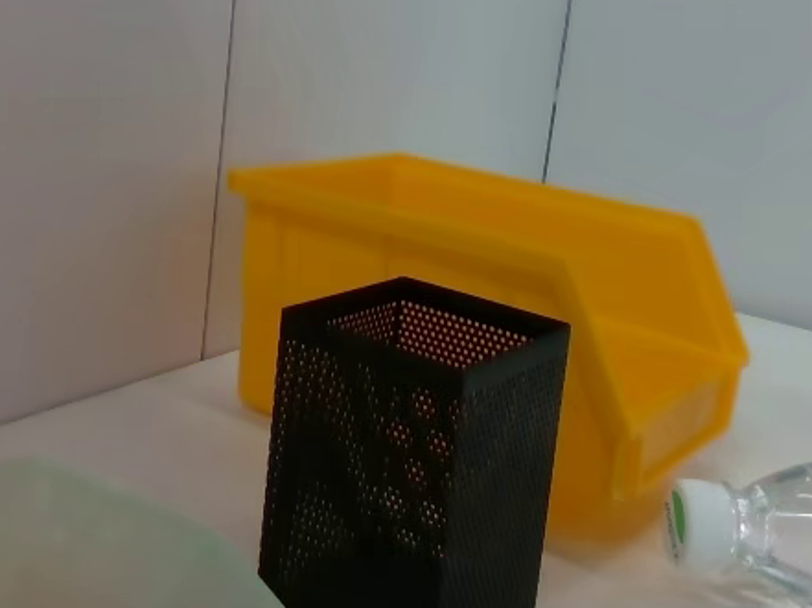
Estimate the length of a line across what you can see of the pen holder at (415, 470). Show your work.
Real size ≈ 9.5 cm
Edges: (269, 440), (553, 466)
Size in pixels = √((553 − 269)² + (466 − 440)²) = 285 px
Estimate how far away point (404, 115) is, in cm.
73.4
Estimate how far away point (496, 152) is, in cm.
85.2
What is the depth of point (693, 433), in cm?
48.8
